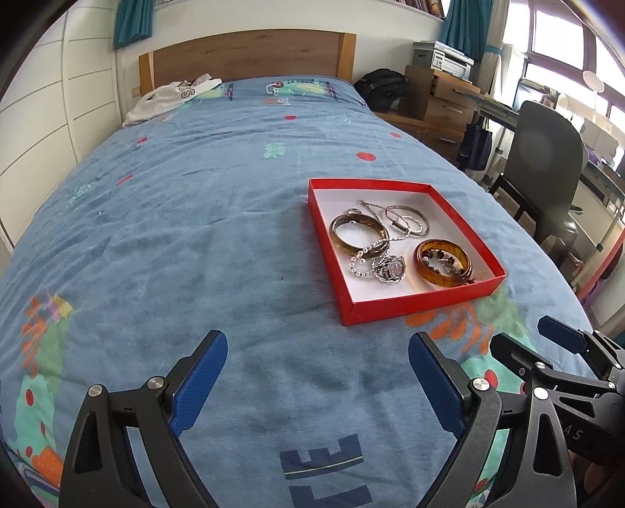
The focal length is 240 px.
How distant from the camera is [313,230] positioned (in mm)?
284

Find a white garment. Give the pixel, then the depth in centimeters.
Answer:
[171,97], 90.1 centimeters

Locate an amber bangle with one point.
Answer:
(443, 263)

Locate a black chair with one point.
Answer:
(547, 172)

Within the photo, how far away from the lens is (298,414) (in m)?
0.158

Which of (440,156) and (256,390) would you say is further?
(440,156)

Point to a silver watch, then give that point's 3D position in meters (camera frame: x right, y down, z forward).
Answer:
[390, 269], at (0.079, 0.003, 0.252)

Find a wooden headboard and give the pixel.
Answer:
(245, 54)

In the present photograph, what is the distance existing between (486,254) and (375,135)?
53.7 cm

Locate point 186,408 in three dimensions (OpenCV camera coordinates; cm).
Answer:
(-4.6, 5.0, 6.5)

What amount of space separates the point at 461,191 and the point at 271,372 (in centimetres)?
47.5

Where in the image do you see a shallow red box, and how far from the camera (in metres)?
[420,305], 0.212 metres

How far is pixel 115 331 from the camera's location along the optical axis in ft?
0.595

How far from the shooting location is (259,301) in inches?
8.61

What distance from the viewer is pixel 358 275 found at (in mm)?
253

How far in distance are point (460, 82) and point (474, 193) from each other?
1.436 meters

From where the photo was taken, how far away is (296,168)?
415mm

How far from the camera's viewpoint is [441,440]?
14.0cm

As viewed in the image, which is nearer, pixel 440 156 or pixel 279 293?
pixel 279 293

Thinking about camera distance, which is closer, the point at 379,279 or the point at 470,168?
the point at 379,279

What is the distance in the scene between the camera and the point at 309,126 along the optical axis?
62.2 cm

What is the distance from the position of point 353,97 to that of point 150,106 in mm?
1172

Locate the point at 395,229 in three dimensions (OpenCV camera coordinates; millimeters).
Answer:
(108, -51, 317)
